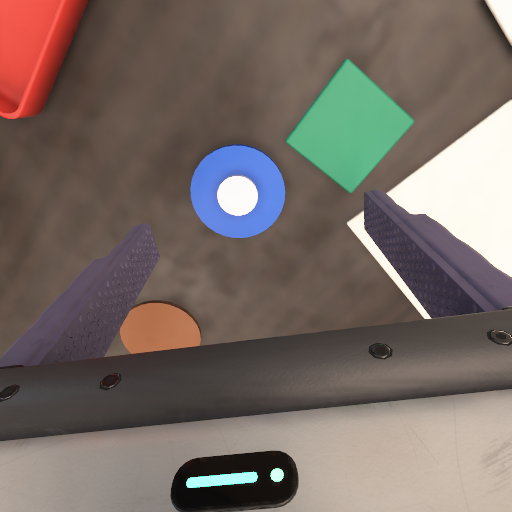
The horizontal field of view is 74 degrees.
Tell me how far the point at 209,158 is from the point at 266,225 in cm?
6.1

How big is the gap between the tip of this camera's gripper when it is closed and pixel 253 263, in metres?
0.065

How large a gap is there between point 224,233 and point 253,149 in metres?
0.064

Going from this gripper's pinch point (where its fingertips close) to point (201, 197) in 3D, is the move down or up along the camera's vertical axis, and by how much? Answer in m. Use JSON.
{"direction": "up", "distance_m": 0.023}

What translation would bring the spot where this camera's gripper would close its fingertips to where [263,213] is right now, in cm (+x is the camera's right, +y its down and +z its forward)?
(0.5, -1.2, 3.5)

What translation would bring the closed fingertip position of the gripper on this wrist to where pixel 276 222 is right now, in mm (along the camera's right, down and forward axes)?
(14, -7, 45)

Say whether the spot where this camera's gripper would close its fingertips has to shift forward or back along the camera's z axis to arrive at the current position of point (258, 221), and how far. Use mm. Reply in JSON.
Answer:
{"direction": "forward", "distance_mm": 38}

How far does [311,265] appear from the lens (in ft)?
0.879

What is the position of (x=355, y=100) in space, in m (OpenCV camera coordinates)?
(0.062, -0.097, 0.212)

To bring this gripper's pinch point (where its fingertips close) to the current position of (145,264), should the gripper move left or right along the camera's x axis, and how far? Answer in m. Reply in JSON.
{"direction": "left", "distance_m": 0.063}

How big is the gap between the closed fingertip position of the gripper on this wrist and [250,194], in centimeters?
3.5

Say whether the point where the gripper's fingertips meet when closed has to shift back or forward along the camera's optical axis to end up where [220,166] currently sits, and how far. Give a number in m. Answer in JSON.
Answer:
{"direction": "forward", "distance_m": 0.021}

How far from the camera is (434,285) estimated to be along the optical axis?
0.120 meters

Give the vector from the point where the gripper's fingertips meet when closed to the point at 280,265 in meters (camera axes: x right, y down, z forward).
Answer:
(0.019, 0.026, 0.061)

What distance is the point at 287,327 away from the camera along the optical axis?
295 mm

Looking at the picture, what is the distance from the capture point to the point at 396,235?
15.3 cm

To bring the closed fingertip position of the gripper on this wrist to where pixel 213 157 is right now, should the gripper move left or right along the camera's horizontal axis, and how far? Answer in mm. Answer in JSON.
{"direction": "left", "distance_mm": 29}

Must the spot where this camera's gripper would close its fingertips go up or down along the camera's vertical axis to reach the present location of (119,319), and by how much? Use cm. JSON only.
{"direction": "down", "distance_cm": 4.7}

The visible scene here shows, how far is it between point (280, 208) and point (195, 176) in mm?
63

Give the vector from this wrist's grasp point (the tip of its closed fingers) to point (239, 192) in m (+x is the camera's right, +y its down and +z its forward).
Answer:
(-0.012, -0.025, 0.024)
